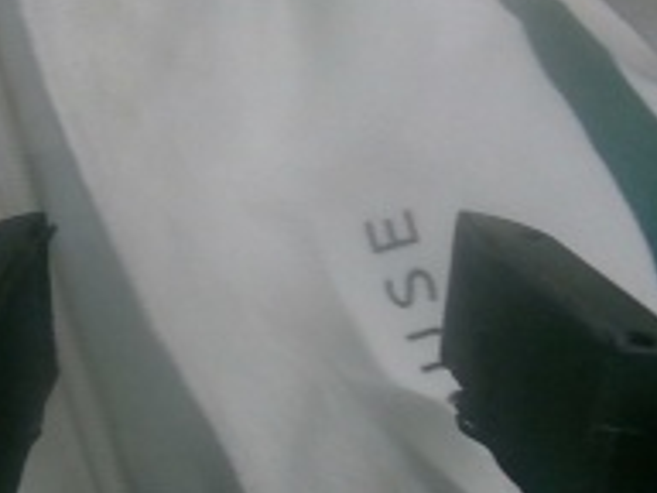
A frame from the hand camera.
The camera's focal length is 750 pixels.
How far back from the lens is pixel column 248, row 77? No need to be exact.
0.17 m
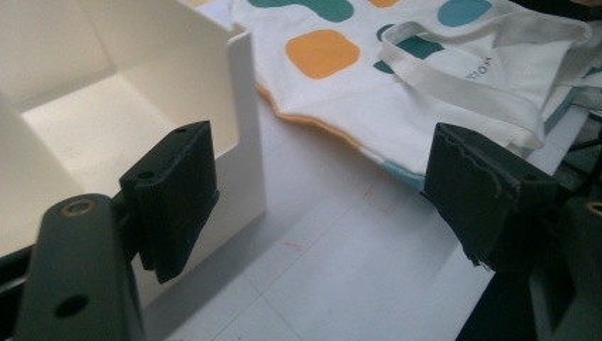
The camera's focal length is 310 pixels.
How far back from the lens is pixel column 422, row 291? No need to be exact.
0.21 m
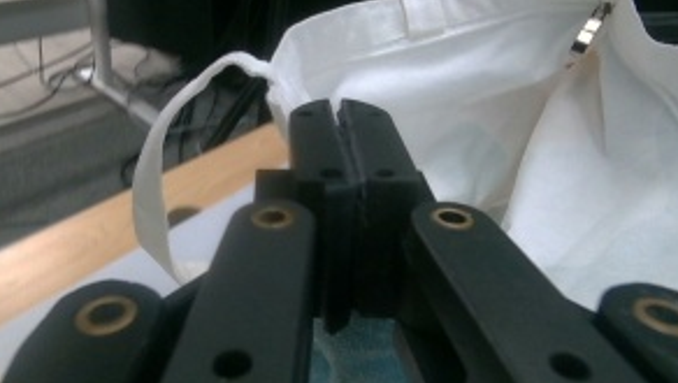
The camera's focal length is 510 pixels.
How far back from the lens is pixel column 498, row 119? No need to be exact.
0.21 m
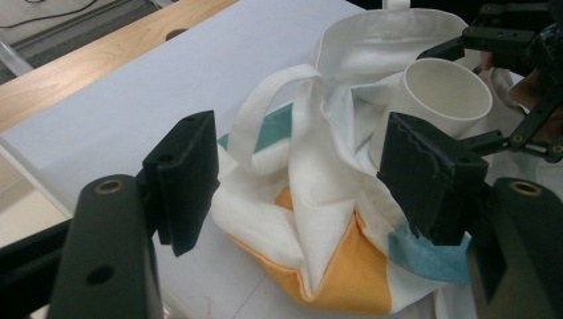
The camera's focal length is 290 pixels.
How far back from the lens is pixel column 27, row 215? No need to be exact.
0.25 m
